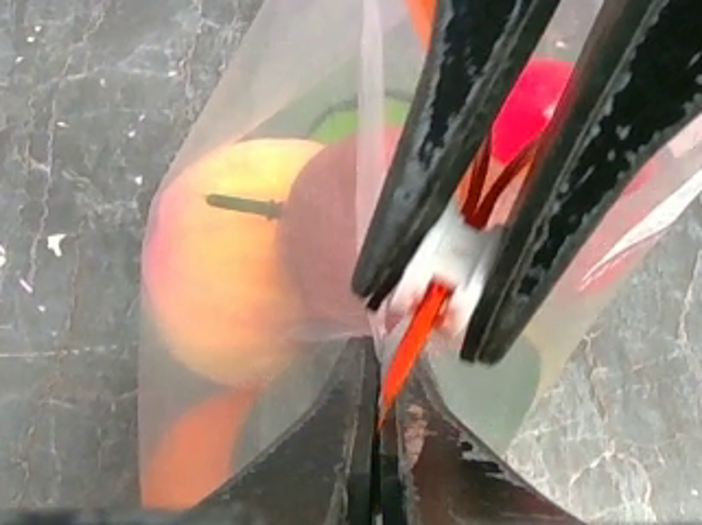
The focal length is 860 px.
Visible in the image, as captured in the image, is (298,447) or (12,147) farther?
(12,147)

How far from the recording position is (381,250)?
103mm

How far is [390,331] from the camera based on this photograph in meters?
0.112

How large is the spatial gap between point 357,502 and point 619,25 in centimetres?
5.1

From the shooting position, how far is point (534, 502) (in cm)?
8.0

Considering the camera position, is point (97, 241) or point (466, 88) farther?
point (97, 241)

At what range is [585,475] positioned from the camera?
13.50 inches

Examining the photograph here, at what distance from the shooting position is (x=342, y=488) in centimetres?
8.4

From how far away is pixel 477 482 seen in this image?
0.085m

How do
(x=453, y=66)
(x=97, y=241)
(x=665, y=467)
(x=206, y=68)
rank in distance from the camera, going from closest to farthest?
(x=453, y=66), (x=665, y=467), (x=97, y=241), (x=206, y=68)

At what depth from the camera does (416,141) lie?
9.0 centimetres

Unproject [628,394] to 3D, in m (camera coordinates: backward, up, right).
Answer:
(-0.362, -0.057, 0.119)

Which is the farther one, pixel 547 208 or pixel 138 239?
pixel 138 239

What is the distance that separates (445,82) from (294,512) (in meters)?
0.043

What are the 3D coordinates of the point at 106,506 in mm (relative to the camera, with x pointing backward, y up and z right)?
(-322, -90, -91)

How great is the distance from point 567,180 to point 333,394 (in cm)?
4.6

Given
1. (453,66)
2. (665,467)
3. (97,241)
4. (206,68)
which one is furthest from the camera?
(206,68)

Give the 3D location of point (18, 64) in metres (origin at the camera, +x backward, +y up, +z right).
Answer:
(-0.415, 0.095, -0.160)

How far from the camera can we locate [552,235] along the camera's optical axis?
0.091 meters

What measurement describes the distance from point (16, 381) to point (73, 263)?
5.5cm

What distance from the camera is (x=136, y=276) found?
1.209ft

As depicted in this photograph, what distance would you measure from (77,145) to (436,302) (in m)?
0.329

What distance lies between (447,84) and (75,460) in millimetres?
286
